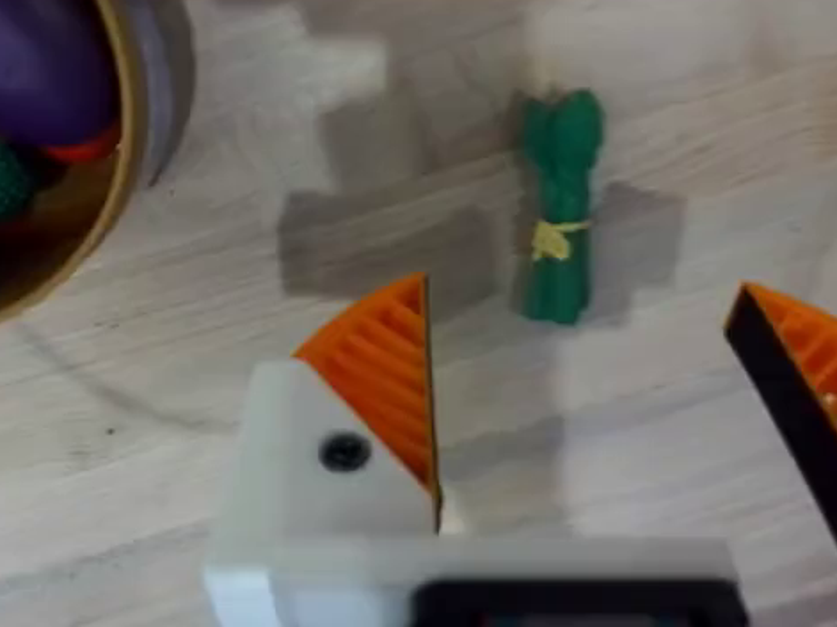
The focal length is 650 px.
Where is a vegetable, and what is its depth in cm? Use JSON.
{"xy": [558, 205], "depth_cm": 27.6}
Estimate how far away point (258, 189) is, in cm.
28.3
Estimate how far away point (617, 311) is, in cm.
31.4
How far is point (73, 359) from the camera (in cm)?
29.3
